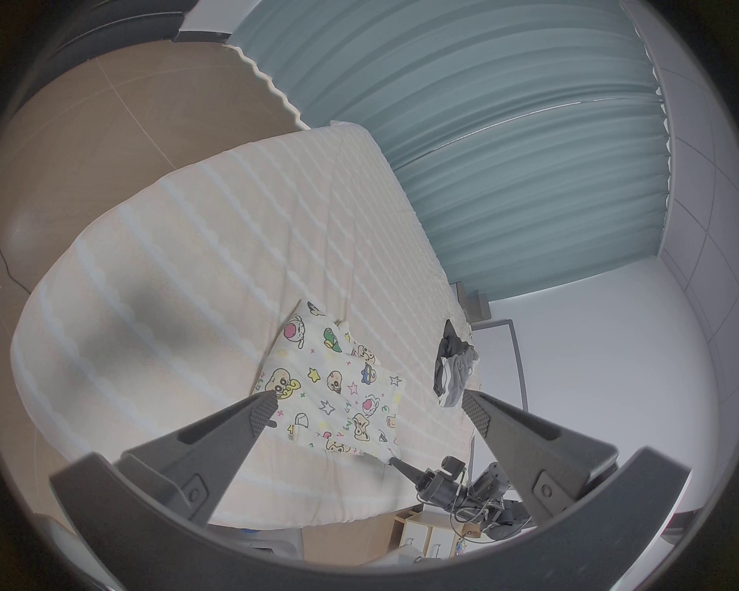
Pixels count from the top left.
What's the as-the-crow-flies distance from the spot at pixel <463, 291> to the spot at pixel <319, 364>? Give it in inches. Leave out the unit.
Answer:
80.7
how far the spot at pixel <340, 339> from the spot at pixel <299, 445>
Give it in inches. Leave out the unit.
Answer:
7.8
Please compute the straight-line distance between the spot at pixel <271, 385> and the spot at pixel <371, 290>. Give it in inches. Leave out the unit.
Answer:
15.0
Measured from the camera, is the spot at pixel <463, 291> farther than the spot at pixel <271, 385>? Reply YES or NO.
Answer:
YES
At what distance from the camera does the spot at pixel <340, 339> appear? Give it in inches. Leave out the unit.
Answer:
14.2
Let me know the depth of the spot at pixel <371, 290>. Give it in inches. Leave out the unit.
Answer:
22.2
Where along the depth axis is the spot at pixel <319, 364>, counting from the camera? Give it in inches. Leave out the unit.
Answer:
12.1
